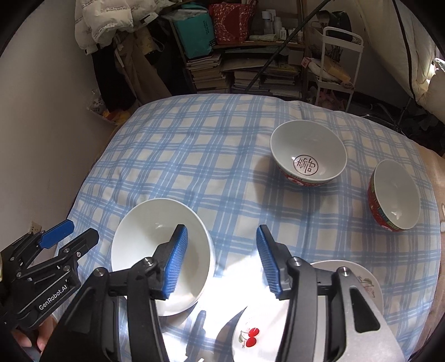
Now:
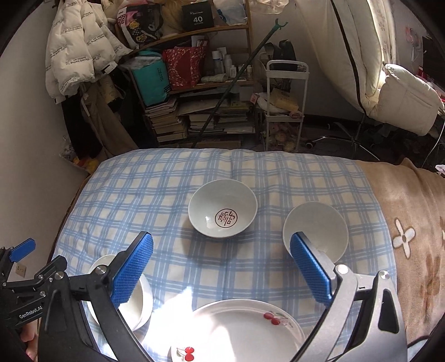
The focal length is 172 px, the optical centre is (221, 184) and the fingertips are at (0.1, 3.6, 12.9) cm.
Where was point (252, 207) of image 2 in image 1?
[338, 156]
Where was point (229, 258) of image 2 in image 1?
[312, 211]
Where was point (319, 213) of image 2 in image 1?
[398, 176]
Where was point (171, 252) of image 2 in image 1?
[241, 199]
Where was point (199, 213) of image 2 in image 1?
[279, 154]
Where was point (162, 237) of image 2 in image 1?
[227, 180]
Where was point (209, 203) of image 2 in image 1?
[287, 146]
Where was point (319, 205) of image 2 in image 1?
[399, 168]
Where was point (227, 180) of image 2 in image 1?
[310, 122]
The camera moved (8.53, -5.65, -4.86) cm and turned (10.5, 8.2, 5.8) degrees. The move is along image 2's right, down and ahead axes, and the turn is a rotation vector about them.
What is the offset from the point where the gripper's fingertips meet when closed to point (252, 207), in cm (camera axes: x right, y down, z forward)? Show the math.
Match in image 1: (338, 156)
Lens distortion: too large to triangulate
Estimated depth ≈ 28.6 cm
Right of the camera = (x - centre x) × depth / focal length = (252 - 221) × 28.6 / 172 = 5.2 cm
Down from the camera = (y - centre y) × depth / focal length = (207 - 184) × 28.6 / 172 = 3.8 cm
From the fingertips = (right, down, depth) - fingertips = (5.2, 3.8, 28.6) - (0.1, 3.6, 12.9) = (5.1, 0.2, 15.7) cm
Between the fingers? no
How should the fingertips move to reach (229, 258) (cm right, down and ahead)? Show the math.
Match in image 1: (312, 211)
Lens distortion: too large to triangulate
Estimated depth ≈ 26.6 cm
Right of the camera ≈ 1.3 cm
Down from the camera ≈ 12.1 cm
From the fingertips = (right, down, depth) - fingertips = (1.3, 12.1, 26.6) - (0.1, 3.6, 12.9) = (1.2, 8.5, 13.7) cm
Between the fingers? no
